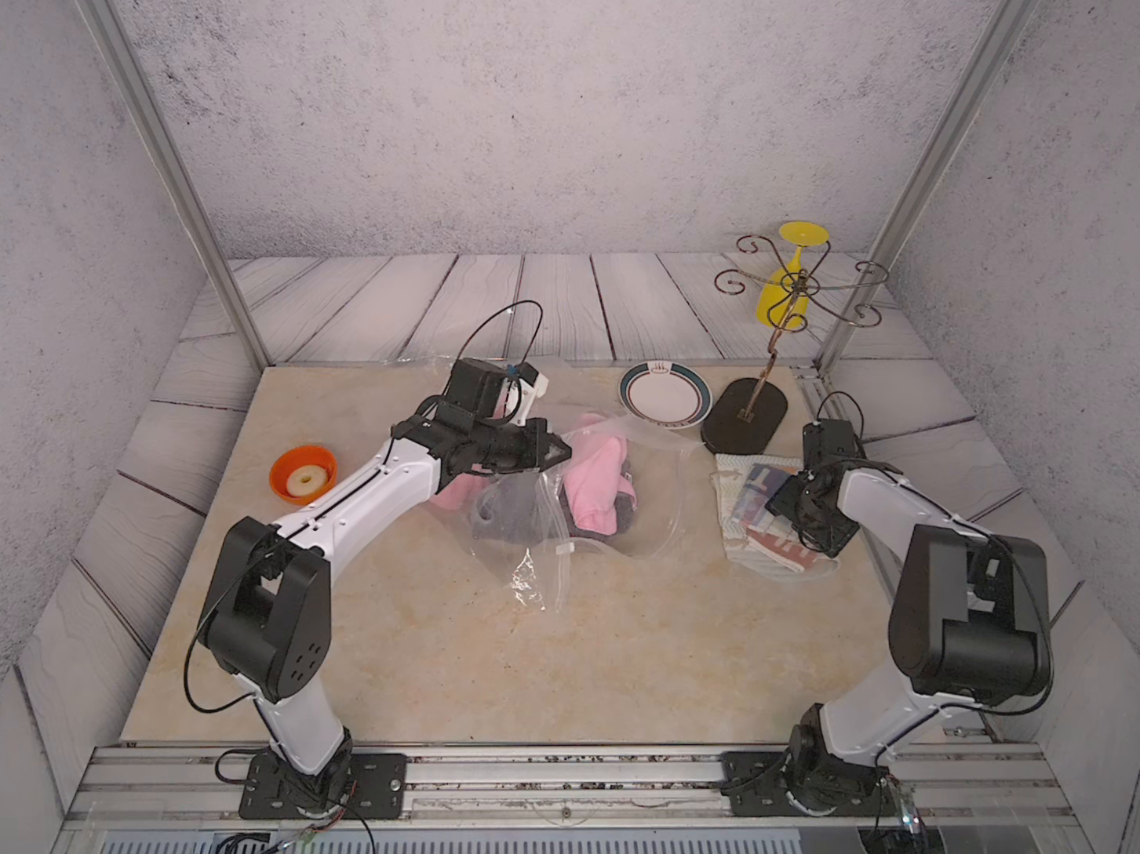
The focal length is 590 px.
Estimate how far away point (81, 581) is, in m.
0.74
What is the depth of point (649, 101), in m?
0.88
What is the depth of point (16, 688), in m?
0.65
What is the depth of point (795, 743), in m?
0.69
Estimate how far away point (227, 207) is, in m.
1.00
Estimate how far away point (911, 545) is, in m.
0.51
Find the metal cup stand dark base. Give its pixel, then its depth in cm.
(755, 408), 111.1 cm
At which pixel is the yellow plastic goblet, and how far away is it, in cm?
(784, 298), 89.1 cm
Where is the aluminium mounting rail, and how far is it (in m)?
(1015, 786), 0.756 m
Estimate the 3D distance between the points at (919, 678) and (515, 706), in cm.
50.5
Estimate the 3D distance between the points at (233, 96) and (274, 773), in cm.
91.1
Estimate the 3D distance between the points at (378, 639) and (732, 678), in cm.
51.1
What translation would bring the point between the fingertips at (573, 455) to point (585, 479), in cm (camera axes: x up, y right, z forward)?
-4.1, 2.4, 5.7
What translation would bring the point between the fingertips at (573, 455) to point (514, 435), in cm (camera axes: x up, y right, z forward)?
3.1, -8.4, -7.9
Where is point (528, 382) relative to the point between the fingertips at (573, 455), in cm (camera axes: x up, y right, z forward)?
10.1, -6.5, -4.1
